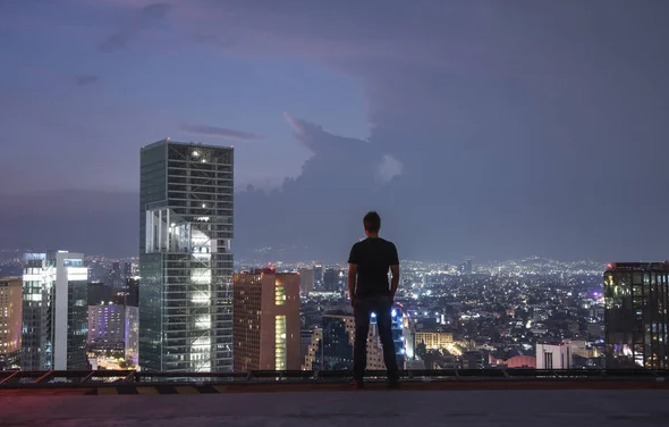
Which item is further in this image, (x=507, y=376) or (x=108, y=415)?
(x=507, y=376)

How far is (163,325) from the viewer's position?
67579mm

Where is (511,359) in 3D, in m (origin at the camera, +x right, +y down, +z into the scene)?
(14.59, 11.99, 58.53)

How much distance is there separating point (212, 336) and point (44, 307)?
75.5ft

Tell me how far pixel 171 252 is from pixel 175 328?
7.26 metres

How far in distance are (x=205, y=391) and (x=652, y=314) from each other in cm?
2745

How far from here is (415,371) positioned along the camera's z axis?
7.11 m

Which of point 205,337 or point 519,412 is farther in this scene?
point 205,337

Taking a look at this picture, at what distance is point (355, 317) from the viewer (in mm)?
6413

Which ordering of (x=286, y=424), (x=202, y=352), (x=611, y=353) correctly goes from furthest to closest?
(x=202, y=352) → (x=611, y=353) → (x=286, y=424)

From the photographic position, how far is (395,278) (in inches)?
254

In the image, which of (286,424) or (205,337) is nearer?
(286,424)

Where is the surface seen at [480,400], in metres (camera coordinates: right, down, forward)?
(1.07, 1.37, 5.24)

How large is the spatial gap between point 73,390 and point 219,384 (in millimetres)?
1247

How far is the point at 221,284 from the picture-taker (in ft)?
228

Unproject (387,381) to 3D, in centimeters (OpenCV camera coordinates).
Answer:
(48, 151, 643)

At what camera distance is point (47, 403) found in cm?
518

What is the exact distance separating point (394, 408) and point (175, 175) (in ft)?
228

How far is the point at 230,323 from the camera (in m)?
71.1

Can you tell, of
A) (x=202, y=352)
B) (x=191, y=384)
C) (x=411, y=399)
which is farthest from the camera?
(x=202, y=352)

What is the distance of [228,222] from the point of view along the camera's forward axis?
71.8 meters

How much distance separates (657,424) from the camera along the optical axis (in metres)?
4.27

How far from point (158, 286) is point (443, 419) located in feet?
216
